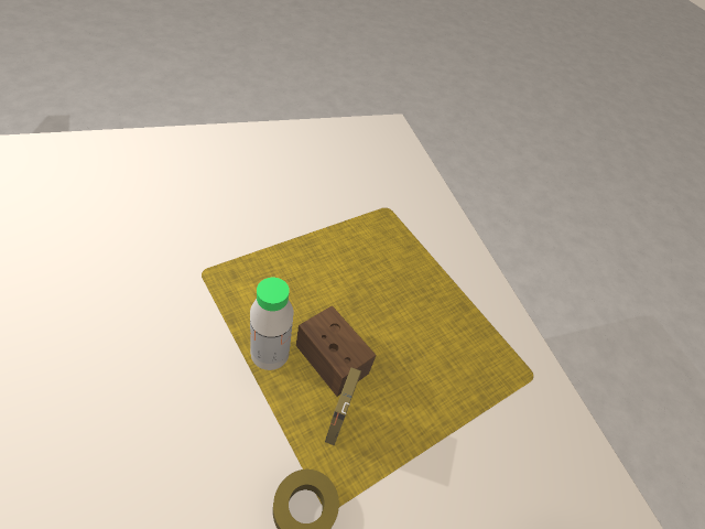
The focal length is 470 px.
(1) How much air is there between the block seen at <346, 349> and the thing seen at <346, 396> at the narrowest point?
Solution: 0.6 cm
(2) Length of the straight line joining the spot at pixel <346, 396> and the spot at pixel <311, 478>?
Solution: 8.6 cm
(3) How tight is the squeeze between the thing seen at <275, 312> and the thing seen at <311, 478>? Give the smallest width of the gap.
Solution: 11.4 cm
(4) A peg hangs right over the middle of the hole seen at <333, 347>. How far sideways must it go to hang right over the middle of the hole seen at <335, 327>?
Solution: 2.5 cm
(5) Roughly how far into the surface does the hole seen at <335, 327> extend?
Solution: 0.4 cm
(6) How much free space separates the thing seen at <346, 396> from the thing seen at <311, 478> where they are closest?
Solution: 3.4 cm
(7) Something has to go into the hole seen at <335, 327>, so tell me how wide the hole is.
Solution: 1.2 cm
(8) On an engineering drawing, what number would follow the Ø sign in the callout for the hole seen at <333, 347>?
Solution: 1.0 cm
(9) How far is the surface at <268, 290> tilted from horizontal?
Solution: 0°
